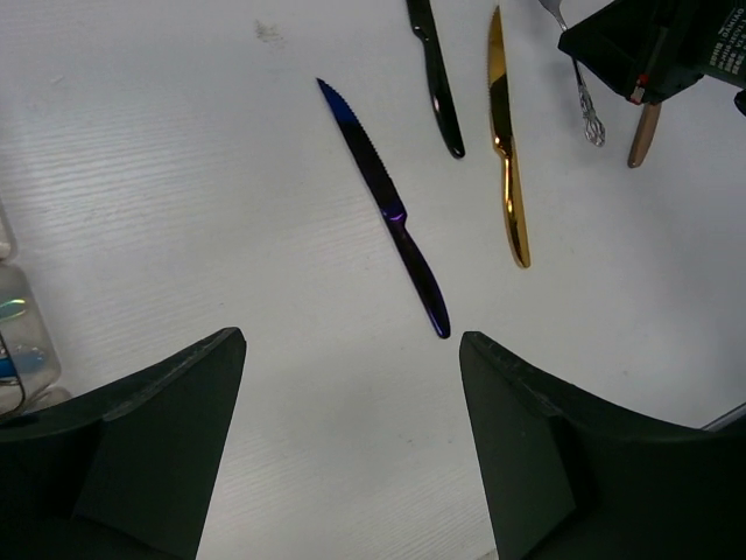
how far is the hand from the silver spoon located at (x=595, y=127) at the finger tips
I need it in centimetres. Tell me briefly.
approx 36.9 centimetres
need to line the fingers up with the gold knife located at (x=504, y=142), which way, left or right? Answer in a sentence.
That's right.
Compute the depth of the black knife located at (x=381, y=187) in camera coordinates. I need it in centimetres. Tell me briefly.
33.9 centimetres or so.
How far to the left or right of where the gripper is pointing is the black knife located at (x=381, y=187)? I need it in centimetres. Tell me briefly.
1.4 centimetres to the right or so.
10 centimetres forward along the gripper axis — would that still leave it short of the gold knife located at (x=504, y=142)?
yep
